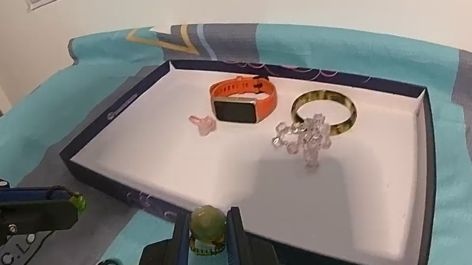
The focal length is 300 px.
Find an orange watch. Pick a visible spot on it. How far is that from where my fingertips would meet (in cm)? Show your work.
Where the fingertips would meet: pixel (207, 228), depth ≈ 12.9 cm
Orange watch: pixel (228, 110), depth ≈ 27.4 cm
Ahead = object depth - fingertip depth = 27.4 - 12.9 = 14.5 cm
Right of the fingertips ≈ 2.1 cm
Down from the fingertips ≈ -7.1 cm
Total distance = sqrt(ahead^2 + right^2 + down^2) = sqrt(14.5^2 + 2.1^2 + (-7.1)^2) = 16.3 cm
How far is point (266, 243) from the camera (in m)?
0.097
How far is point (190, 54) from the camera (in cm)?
43.7
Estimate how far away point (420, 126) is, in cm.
20.8
